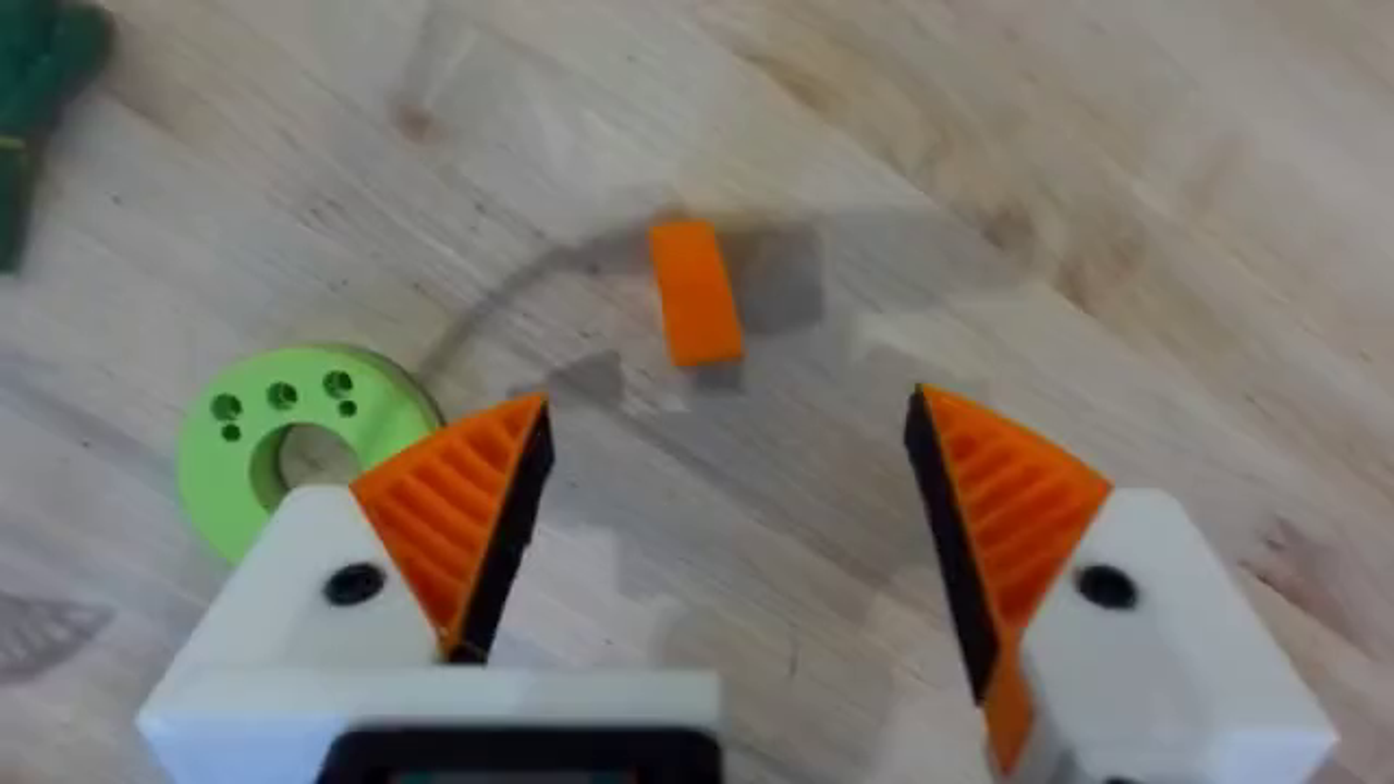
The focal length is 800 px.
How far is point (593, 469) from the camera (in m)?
0.308
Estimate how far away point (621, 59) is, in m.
0.289
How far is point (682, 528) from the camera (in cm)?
31.5
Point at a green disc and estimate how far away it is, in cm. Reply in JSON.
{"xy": [336, 388], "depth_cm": 28.0}
